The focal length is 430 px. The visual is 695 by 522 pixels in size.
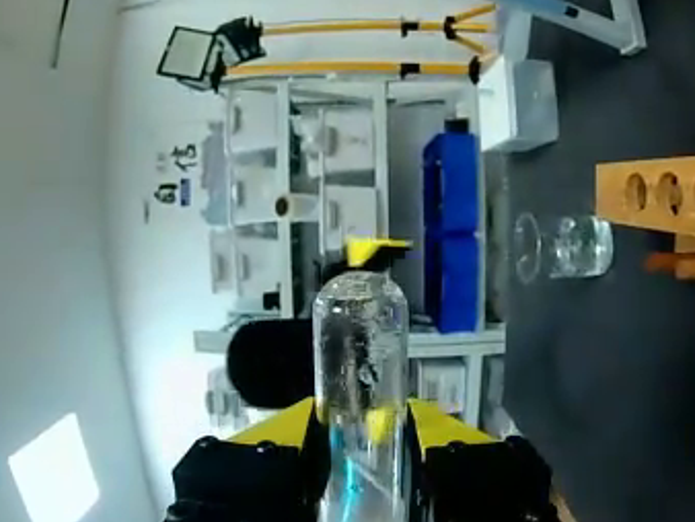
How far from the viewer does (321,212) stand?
5.635 feet

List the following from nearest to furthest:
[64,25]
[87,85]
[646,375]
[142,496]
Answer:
[646,375] < [64,25] < [87,85] < [142,496]

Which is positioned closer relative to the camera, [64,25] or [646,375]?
[646,375]

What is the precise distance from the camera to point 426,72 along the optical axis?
5.252 feet

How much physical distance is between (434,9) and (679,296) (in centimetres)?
239.4

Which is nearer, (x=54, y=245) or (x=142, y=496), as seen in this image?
(x=54, y=245)

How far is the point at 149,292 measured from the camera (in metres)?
2.474

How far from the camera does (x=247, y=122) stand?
1.793 metres

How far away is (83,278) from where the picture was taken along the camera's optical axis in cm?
220.7

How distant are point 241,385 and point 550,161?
0.433 metres

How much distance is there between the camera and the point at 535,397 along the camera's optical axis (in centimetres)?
54.5

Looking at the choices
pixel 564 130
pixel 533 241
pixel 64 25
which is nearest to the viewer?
pixel 533 241

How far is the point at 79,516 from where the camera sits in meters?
1.782

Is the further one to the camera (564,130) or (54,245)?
(54,245)

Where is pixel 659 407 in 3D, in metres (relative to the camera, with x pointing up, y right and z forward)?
(-0.119, 0.244, 0.263)

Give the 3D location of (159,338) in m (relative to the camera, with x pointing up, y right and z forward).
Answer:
(-0.484, -1.175, 2.505)

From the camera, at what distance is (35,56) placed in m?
1.601

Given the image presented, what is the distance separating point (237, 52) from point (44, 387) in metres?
1.990

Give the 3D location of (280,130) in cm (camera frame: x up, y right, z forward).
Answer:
(55.8, -29.0, 179.3)

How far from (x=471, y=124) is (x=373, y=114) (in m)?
0.438

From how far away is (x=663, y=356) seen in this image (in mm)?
265

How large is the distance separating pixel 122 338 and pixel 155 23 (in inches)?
79.77

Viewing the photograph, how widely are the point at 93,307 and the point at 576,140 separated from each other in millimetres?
2637
